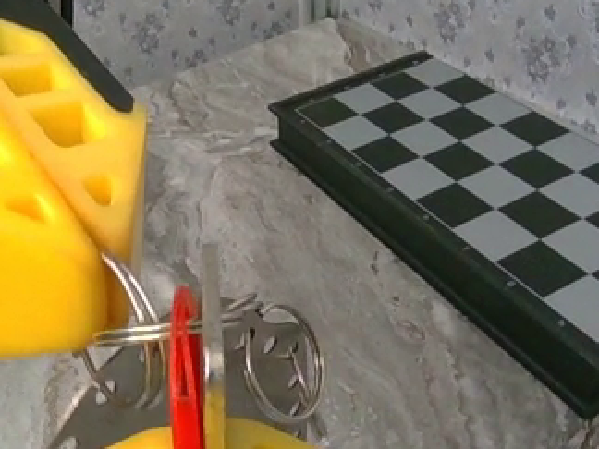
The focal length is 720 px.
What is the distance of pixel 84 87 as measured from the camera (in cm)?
12.0

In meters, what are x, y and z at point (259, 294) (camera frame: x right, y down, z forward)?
(-0.030, 0.051, 0.530)

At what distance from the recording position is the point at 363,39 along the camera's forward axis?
847 mm

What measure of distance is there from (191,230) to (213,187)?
2.34 inches

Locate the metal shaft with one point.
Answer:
[213,311]

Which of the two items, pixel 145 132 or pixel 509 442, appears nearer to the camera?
pixel 145 132

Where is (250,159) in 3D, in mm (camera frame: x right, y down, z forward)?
(-46, -60, 664)

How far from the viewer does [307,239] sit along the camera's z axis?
1.896ft

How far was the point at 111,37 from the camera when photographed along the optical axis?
2.589 feet

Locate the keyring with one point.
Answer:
(135, 326)

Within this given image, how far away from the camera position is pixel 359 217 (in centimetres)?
59.1

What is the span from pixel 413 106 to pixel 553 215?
17.1 cm

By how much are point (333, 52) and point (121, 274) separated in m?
0.758

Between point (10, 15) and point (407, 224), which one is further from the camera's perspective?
point (407, 224)

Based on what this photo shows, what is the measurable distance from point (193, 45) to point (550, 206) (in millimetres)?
489

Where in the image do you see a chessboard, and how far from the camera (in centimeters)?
(522, 207), 54.1 centimeters

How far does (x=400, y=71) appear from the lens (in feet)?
2.302

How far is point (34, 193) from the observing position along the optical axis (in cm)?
9.7

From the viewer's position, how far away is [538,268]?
19.35 inches

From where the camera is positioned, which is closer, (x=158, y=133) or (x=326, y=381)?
(x=326, y=381)
